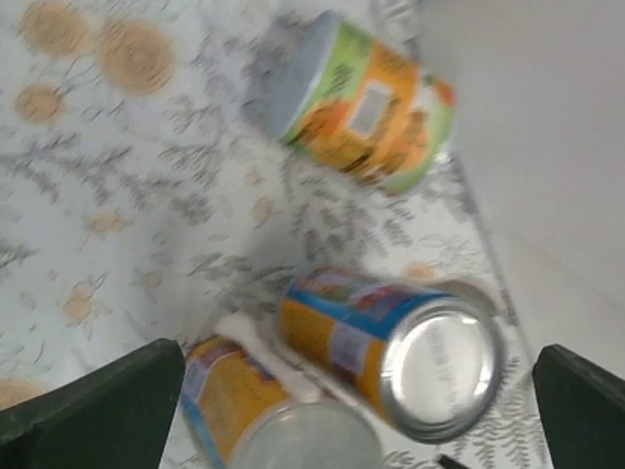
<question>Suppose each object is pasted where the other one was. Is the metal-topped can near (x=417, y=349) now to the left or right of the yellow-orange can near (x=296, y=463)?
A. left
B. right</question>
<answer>A.</answer>
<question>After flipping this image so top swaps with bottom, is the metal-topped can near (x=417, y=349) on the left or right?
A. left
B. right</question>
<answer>B.</answer>
